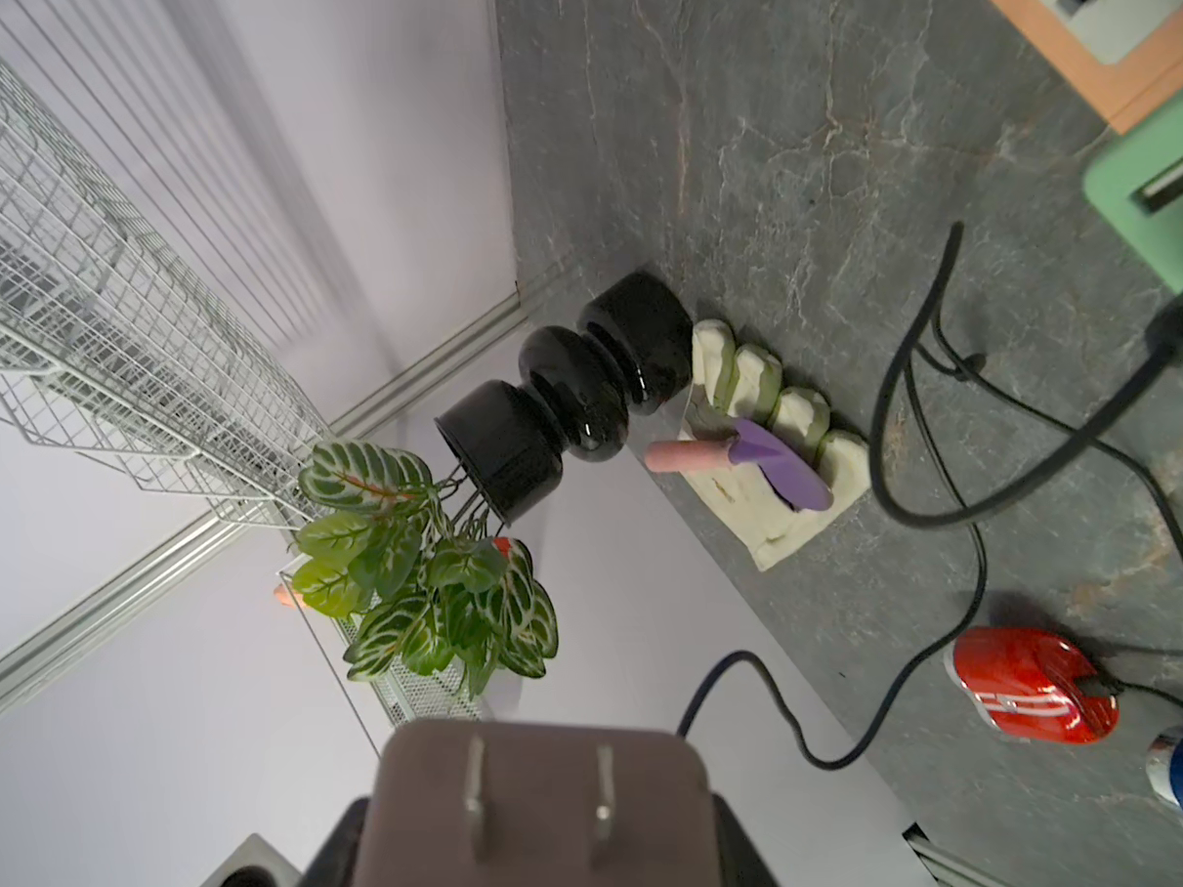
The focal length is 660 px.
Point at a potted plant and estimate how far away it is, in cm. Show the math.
Location: (387, 556)
Edge pixels: (302, 551), (543, 588)
Span in the image = sqrt((543 - 302)^2 + (588 - 551)^2) = 244 px
Actual span: about 15.0 cm
Distance from the camera = focal length * actual span / span in the image = 660 * 15.0 / 244 = 40.6 cm
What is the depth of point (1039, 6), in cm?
15.4
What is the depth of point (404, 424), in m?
0.835
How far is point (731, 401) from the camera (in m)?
0.453
